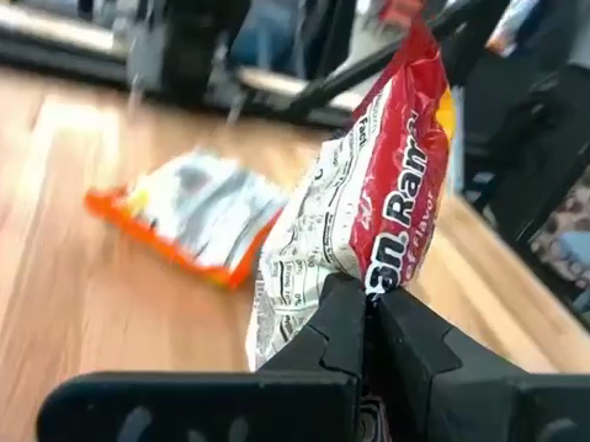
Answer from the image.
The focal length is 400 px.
The z-distance from the camera to pixel (x=219, y=107) is 49 cm.
The camera is separated from pixel (x=226, y=360) by 24 cm.
Pixel (x=266, y=33) lies at roughly 172 cm from the camera.
